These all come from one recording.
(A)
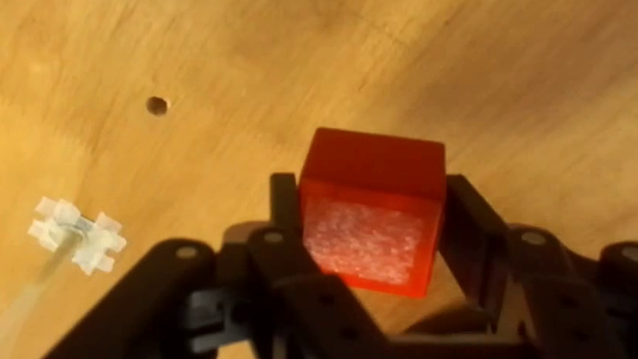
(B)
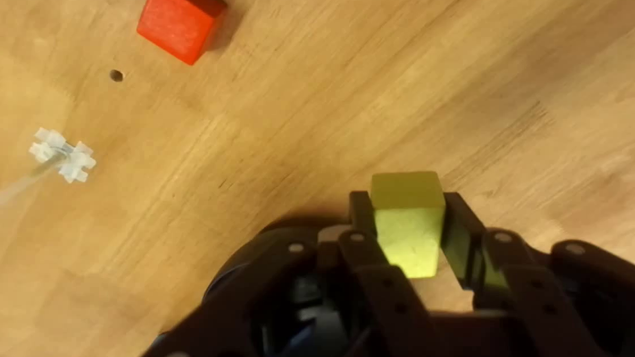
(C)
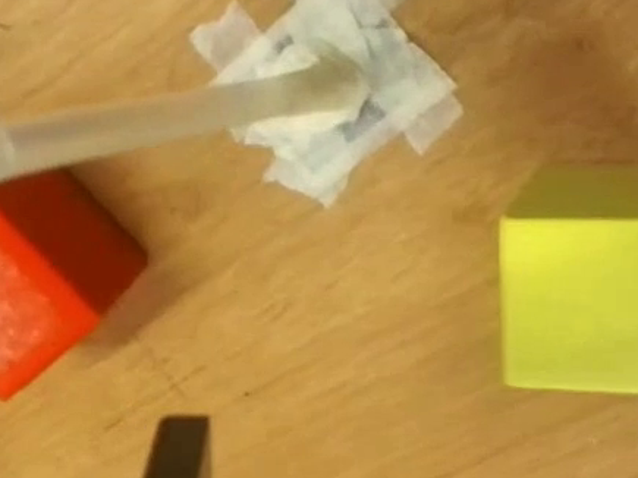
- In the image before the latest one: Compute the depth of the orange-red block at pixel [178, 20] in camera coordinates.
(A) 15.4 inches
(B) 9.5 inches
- B
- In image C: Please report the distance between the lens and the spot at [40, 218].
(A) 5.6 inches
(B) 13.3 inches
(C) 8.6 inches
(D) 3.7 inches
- C
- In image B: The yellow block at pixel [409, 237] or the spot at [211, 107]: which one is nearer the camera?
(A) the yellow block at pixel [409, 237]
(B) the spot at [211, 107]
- A
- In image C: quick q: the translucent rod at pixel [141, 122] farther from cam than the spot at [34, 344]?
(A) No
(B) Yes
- A
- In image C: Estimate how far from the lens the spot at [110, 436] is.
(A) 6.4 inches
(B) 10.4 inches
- B
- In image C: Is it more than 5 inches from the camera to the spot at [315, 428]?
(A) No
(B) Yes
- B
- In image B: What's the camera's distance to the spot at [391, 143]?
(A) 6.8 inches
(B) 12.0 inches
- B
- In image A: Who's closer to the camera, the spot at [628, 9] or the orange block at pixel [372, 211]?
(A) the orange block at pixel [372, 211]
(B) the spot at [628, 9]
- A
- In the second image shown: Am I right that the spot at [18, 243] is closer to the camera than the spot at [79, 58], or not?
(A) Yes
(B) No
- B
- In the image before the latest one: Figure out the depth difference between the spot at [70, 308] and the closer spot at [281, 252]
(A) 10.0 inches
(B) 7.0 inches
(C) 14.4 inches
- C
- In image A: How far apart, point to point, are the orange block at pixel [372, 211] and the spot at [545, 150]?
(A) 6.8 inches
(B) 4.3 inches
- B
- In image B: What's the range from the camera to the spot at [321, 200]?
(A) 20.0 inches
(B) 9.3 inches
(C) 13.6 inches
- C
